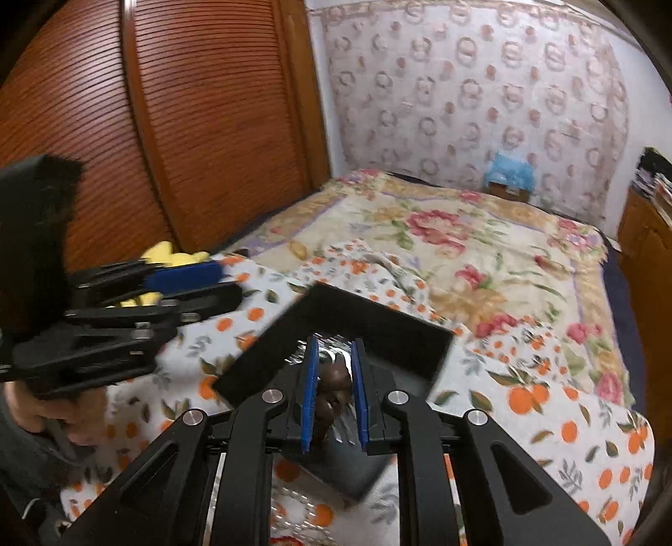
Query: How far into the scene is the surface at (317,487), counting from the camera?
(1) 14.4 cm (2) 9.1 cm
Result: (1) 14.4 cm
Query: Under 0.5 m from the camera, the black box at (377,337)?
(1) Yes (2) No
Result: (1) Yes
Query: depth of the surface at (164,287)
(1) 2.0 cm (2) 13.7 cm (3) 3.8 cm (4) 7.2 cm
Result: (2) 13.7 cm
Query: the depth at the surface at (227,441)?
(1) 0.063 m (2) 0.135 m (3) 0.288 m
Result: (1) 0.063 m
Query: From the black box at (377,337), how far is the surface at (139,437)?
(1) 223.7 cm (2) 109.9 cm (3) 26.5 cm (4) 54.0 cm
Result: (3) 26.5 cm
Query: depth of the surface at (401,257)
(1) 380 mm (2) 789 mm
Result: (2) 789 mm
